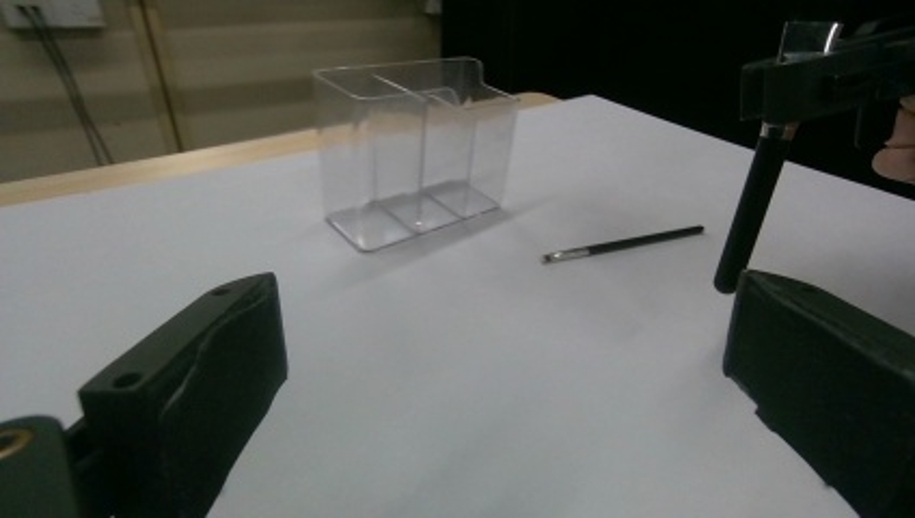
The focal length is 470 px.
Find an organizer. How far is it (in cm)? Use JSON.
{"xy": [415, 119], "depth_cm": 26.9}
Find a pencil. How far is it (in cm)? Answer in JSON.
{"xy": [590, 251], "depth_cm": 32.3}
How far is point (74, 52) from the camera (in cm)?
109.4
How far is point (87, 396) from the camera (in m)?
0.05
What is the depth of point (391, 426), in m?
0.20
